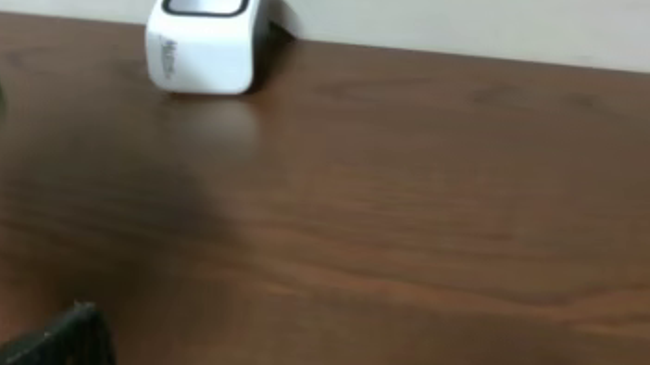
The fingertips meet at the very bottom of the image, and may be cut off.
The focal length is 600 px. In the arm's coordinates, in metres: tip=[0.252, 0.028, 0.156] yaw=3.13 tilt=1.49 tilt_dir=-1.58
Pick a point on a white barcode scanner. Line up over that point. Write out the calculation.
White barcode scanner: pixel (206, 23)
Spot straight below the gripper: below the image
Offset right in the image ≈ -0.166 m
Offset up in the image ≈ 0.399 m
Image right, in the arm's axes = (cos(yaw), sin(yaw)) = (cos(3.13), sin(3.13)) = (-1.000, 0.012)
Image up, in the arm's axes = (-sin(yaw), cos(yaw)) = (-0.012, -1.000)
Move = offset right · image right + offset up · image up = -0.166 · (-1.000, 0.012) + 0.399 · (-0.012, -1.000) = (0.161, -0.401) m
Goal = tip + move = (0.252, 0.028) + (0.161, -0.401) = (0.413, -0.373) m
Length of the move = √(0.161² + (-0.401)²) = 0.432 m
Already lined up (within 0.02 m)? 0.432 ≥ 0.02, so no
